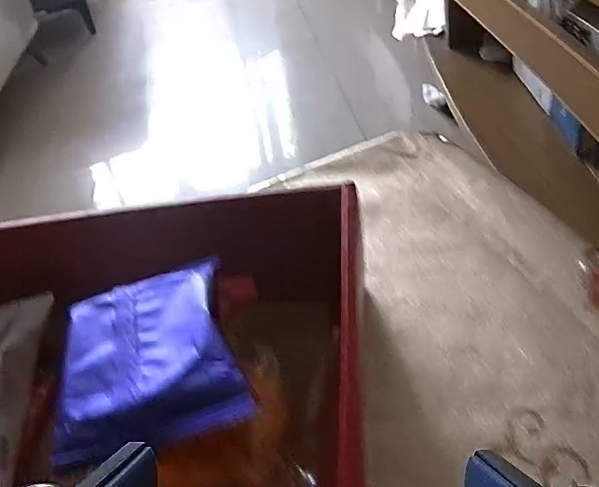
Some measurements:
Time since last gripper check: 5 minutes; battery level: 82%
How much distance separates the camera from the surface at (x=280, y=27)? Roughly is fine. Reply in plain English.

The surface at (x=280, y=27) has a depth from the camera of 143 cm.

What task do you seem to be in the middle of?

I seem to be picking items from or placing them into an open container.

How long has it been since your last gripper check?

It has been 5 minutes since my last gripper check.

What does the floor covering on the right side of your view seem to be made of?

Soft woven fabric

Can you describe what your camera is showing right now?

I see a dark red open box holding a shiny bluish-purple packet and other items, with a beige rug, a glossy tiled floor reflecting bright light, and a wooden shelf unit beyond it.

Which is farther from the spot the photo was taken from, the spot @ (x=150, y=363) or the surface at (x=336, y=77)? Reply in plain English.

In this photo, of the spot @ (x=150, y=363) and the surface at (x=336, y=77), the more distant one is the surface at (x=336, y=77).

